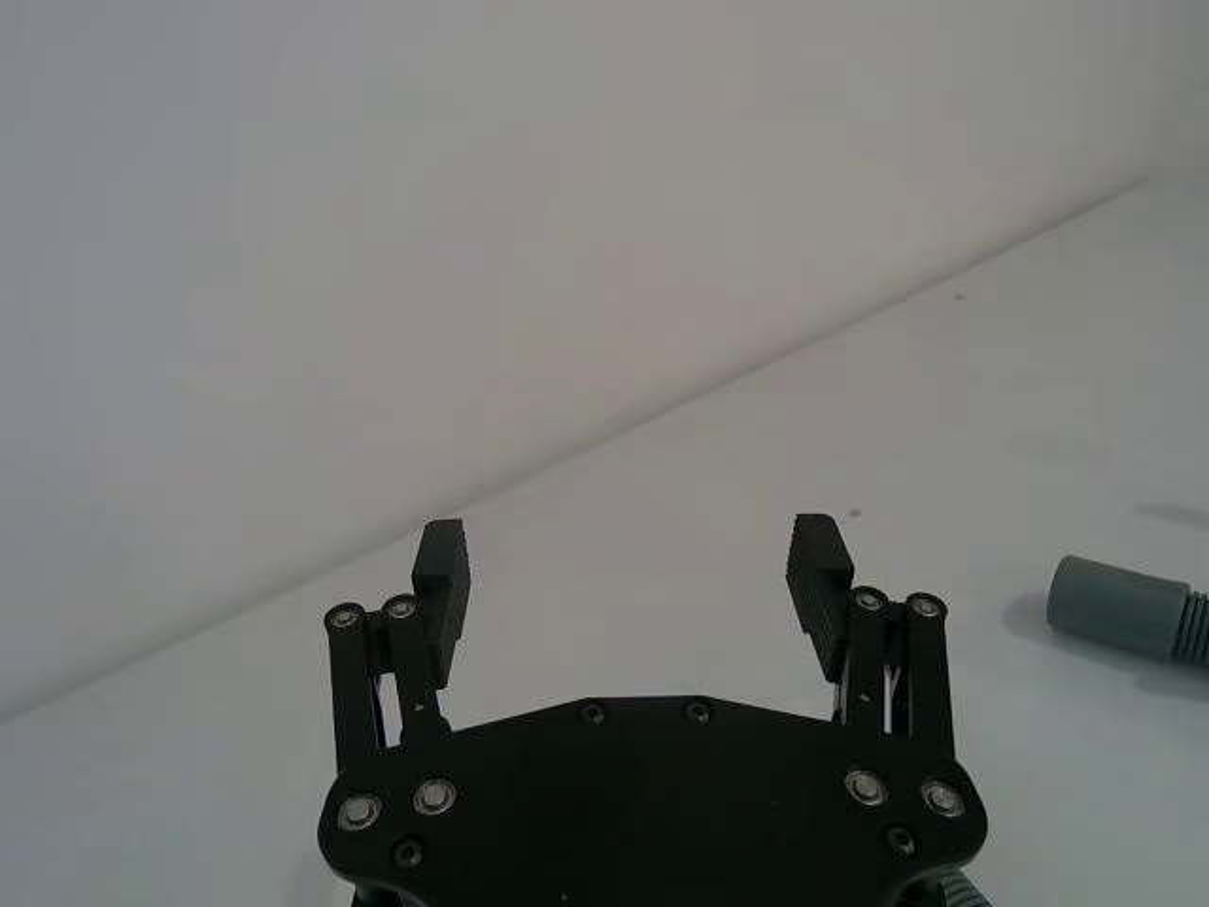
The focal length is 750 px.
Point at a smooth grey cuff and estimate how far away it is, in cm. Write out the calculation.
Pixel: (1119, 605)
Endpoints: (1108, 643), (1126, 571)
Apparent size = √((1126 - 1108)² + (643 - 571)²) = 74 px
Real size ≈ 2.5 cm
Depth = focal length · real size / apparent size = 750 · 2.5 / 74 = 25.3 cm
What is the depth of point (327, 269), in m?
0.315
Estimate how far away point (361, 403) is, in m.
0.352
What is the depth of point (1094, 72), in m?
0.554
